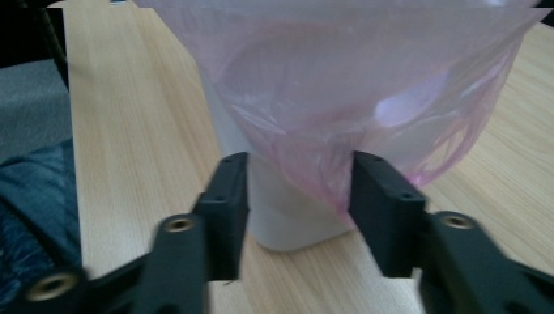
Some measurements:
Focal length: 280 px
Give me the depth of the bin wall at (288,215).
16.0cm
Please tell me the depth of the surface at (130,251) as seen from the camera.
17.8cm
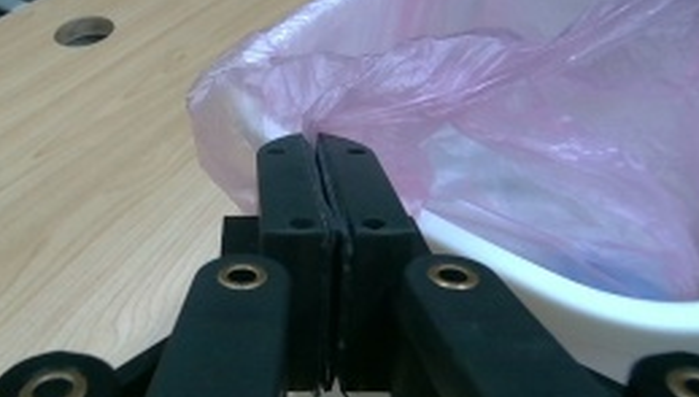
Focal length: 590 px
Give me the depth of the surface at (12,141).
35.1cm
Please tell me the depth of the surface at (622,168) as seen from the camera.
16.9cm
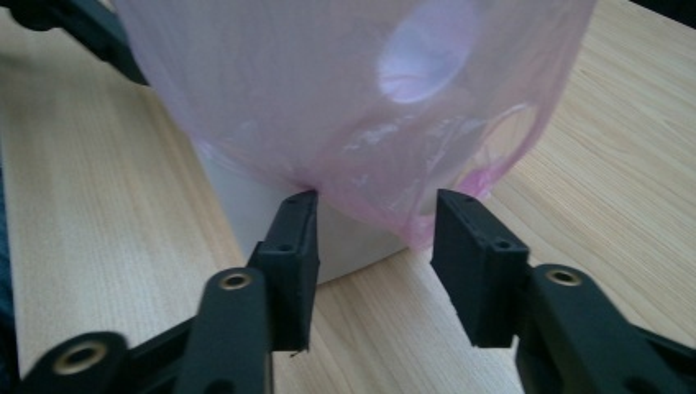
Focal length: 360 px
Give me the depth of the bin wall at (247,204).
11.5cm
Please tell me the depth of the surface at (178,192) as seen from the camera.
20.2cm
